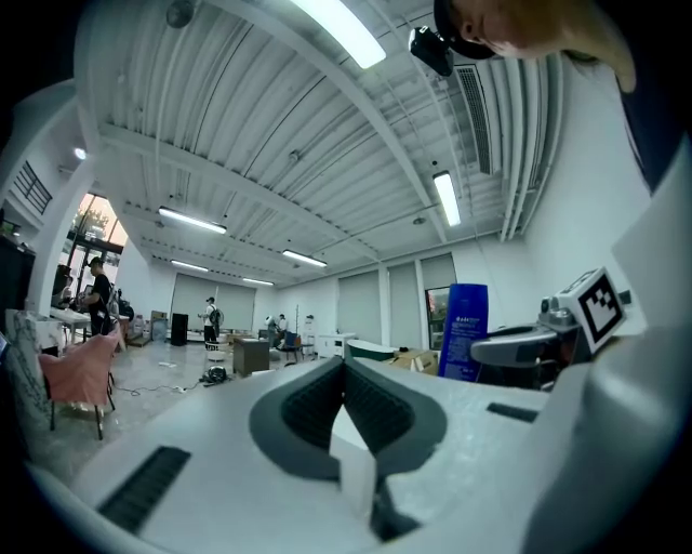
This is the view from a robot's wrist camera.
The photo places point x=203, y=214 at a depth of 2.26 m.
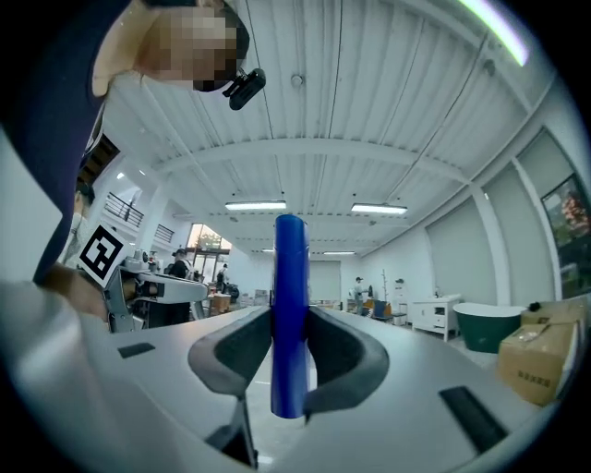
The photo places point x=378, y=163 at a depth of 1.76 m.
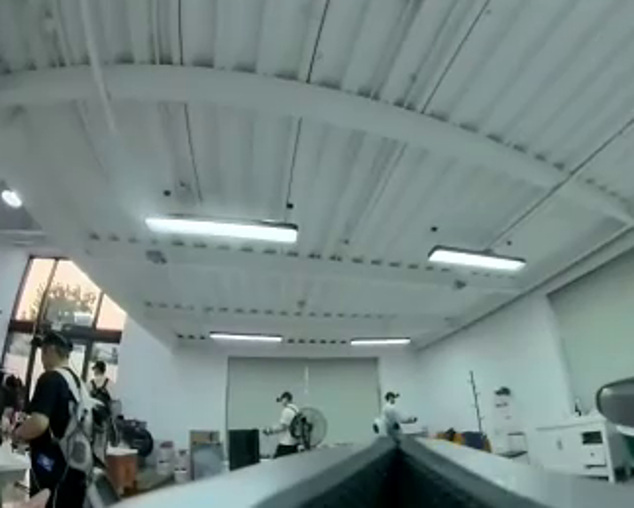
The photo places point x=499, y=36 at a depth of 1.24 m.
